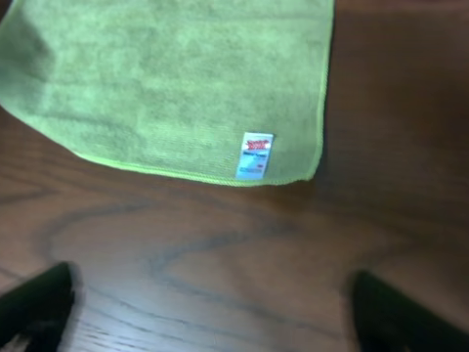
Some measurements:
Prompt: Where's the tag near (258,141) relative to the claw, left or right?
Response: Pretty sure it's right.

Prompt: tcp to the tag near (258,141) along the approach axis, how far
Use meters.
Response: That'd be 0.156 m.

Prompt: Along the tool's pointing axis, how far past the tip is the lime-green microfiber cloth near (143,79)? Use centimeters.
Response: That'd be 20.4 cm.

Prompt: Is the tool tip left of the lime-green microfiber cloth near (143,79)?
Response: nope

